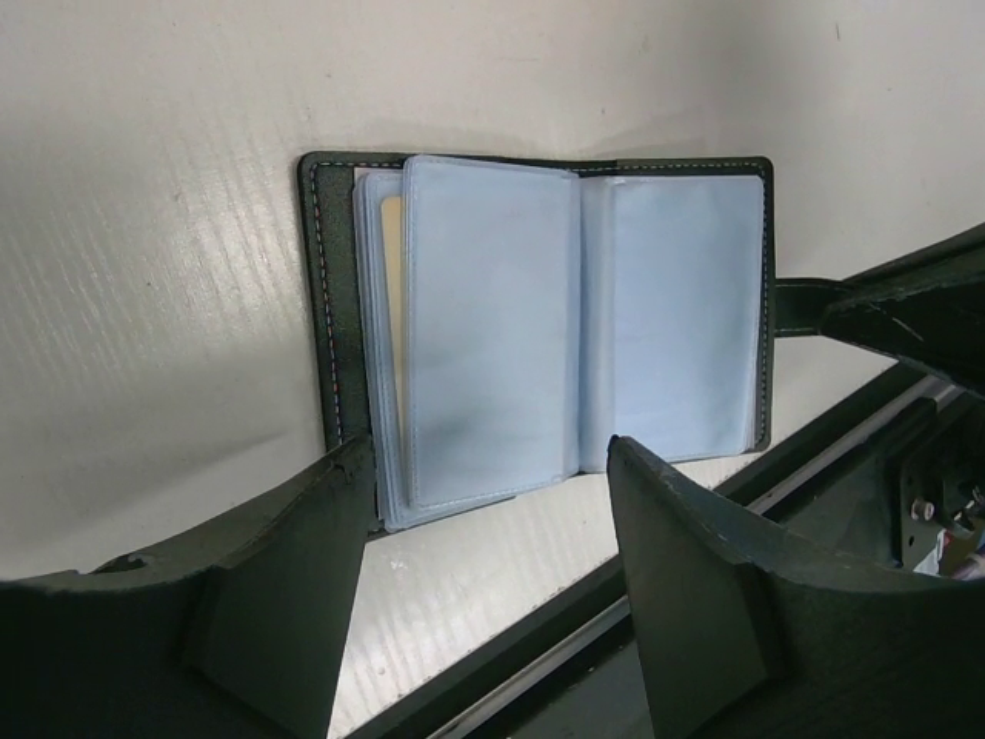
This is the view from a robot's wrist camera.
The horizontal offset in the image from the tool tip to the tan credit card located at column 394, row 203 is 0.02 meters left.
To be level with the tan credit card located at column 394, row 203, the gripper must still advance 0.05 meters.
